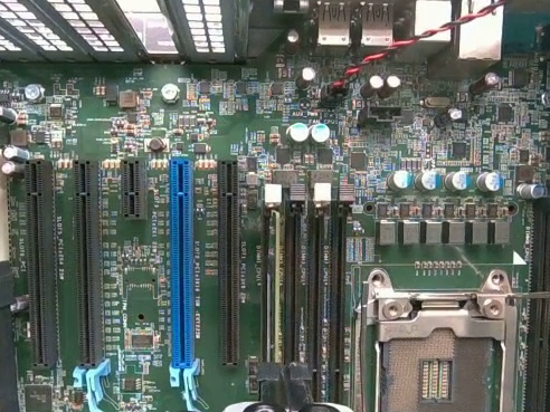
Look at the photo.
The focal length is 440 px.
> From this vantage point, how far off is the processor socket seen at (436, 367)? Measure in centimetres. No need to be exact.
Around 20 cm.
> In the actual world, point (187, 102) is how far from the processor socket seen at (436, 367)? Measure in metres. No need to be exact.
Around 0.16 m.
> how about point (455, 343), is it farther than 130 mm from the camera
Yes.
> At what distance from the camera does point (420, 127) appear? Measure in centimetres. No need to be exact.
Around 20 cm.
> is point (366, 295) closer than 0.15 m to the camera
No.
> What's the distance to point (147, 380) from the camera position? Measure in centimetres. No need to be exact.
Around 19 cm.
